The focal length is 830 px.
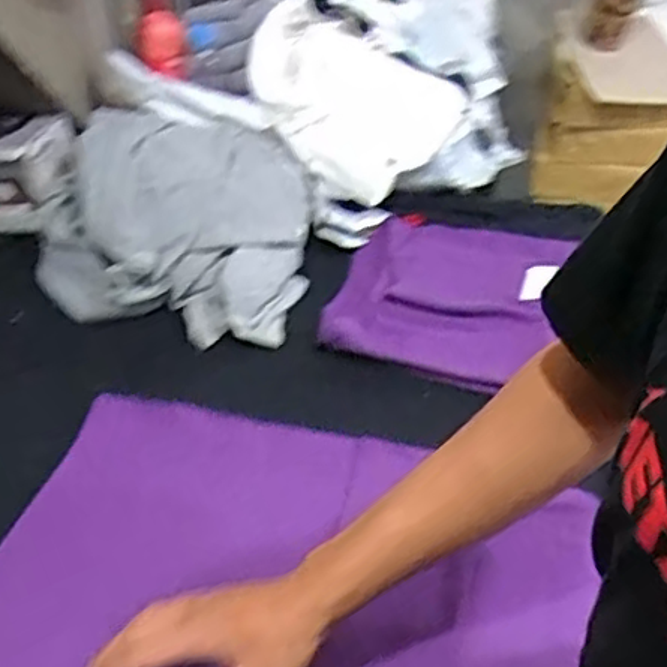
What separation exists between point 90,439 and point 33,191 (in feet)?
1.430

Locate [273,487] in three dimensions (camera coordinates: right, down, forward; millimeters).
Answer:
(-56, 143, 773)

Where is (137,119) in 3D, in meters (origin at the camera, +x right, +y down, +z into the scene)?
(-0.241, -0.264, 1.044)

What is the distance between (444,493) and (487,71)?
84.5cm

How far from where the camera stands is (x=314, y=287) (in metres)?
1.021

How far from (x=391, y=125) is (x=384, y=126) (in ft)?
0.038

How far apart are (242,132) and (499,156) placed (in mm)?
388

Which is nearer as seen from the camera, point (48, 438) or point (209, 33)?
point (48, 438)

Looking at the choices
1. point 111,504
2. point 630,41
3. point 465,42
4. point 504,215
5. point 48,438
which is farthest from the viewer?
point 630,41

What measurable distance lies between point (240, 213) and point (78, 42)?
0.329 metres

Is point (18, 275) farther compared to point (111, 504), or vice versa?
point (18, 275)

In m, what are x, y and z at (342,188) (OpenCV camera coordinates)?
(0.012, -0.197, 1.140)

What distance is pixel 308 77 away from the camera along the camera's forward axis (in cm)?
114.3

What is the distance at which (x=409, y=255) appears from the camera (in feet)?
3.431

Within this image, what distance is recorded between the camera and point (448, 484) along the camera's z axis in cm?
55.8

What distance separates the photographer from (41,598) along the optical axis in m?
0.690

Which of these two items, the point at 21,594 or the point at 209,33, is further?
the point at 209,33

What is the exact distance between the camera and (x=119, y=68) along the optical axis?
1135mm

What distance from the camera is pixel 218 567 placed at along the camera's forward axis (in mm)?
728

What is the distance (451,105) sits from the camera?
116.4 centimetres

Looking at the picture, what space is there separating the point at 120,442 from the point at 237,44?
0.653m

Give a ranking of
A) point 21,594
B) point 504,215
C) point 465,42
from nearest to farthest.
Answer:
point 21,594, point 504,215, point 465,42

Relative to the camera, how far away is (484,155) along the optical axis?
1192mm
